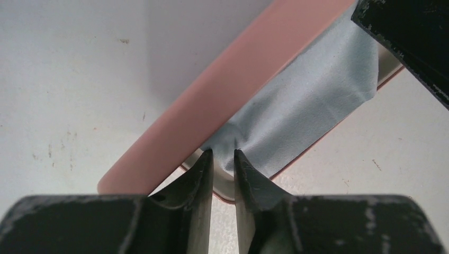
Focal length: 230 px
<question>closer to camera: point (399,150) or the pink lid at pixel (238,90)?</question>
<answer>Comparing how far point (399,150) and the pink lid at pixel (238,90) are from the camera, the nearer is the pink lid at pixel (238,90).</answer>
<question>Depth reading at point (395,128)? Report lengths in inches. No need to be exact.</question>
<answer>From where the picture was taken, point (395,128) is about 7 inches away.</answer>
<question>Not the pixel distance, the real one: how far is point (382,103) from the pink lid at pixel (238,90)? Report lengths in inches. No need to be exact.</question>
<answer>Measured point to point, point (382,103) and the pink lid at pixel (238,90) are 6 inches apart.</answer>
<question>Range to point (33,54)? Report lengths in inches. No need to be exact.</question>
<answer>In this image, the depth of point (33,54) is roughly 5 inches.</answer>
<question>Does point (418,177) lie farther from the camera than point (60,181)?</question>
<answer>yep</answer>
